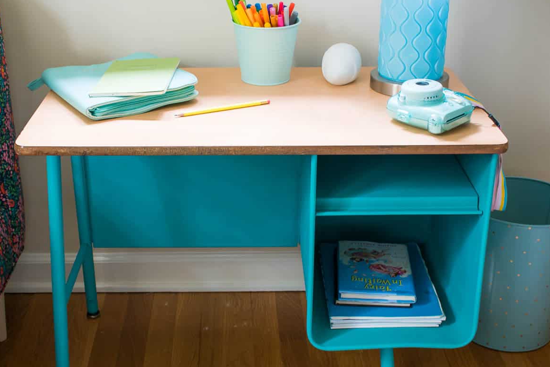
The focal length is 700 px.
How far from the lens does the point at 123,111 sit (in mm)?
1314

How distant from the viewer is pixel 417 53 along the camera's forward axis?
1.42 metres

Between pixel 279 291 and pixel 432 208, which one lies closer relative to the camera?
pixel 432 208

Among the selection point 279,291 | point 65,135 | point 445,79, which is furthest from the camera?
point 279,291

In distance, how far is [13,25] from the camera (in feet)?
5.30

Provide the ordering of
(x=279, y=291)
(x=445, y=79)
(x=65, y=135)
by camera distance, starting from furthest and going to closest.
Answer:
1. (x=279, y=291)
2. (x=445, y=79)
3. (x=65, y=135)

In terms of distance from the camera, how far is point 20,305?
1836 mm

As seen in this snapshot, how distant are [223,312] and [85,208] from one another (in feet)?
1.51

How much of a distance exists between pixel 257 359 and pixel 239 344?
7 cm

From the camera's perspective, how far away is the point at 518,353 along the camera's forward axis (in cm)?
171

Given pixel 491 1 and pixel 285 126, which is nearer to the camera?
pixel 285 126

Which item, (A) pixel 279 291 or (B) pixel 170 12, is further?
(A) pixel 279 291

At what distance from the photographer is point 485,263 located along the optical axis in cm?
165

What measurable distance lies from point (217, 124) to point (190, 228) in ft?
1.61

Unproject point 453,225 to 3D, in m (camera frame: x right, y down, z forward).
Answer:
(0.38, 0.09, 1.53)

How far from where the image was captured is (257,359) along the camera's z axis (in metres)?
1.67

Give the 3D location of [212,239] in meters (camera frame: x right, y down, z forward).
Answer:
(-0.16, 0.14, 1.73)

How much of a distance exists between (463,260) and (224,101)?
592 mm

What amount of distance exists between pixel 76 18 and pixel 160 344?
2.67 ft

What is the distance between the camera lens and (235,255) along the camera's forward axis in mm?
1880

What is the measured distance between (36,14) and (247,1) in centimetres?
50

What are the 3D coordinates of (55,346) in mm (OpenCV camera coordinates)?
(-467, 347, 1467)

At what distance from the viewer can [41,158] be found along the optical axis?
68.9 inches
